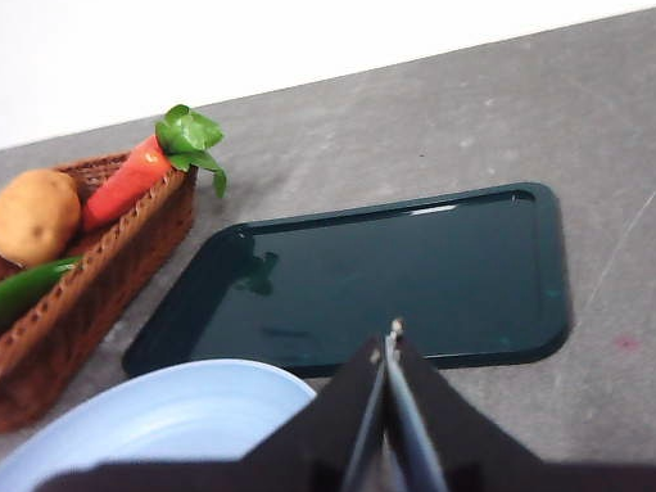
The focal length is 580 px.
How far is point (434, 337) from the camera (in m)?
0.308
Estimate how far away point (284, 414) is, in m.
0.289
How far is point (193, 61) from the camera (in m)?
0.782
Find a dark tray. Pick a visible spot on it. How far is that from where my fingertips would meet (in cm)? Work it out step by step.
Where the fingertips would meet: at (385, 348), depth ≈ 13.4 cm
Dark tray: at (389, 279), depth ≈ 36.1 cm
Ahead = object depth − fingertip depth = 36.1 − 13.4 = 22.7 cm
Right of the fingertips ≈ 0.2 cm
Down from the fingertips ≈ 0.1 cm
Distance = √(ahead² + right² + down²) = √(22.7² + 0.2² + 0.1²) = 22.7 cm
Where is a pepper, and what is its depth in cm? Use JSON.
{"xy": [17, 294], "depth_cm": 41.8}
